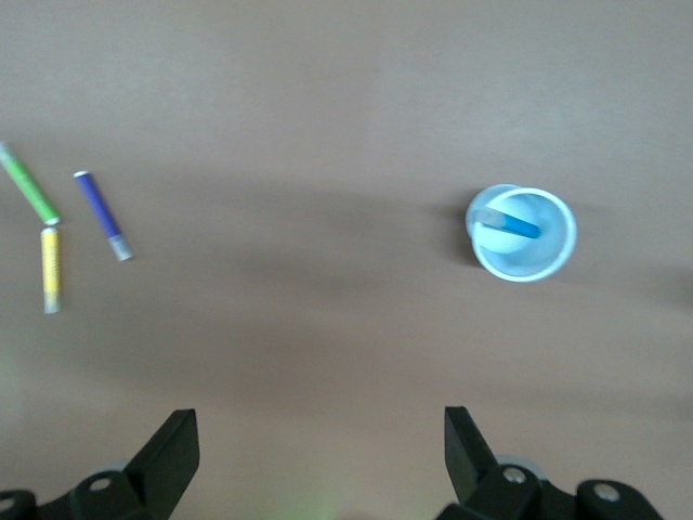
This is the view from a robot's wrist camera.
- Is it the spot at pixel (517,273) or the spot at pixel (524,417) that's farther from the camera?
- The spot at pixel (524,417)
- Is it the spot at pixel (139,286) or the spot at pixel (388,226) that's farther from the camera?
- The spot at pixel (139,286)
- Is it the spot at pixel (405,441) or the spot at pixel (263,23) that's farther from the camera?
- The spot at pixel (405,441)
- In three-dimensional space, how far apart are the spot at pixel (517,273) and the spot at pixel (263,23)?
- About 39.8 centimeters
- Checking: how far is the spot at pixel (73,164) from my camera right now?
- About 57.5 centimeters
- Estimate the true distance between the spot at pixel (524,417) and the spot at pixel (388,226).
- About 30.1 centimeters
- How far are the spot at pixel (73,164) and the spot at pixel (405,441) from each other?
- About 59.9 centimeters
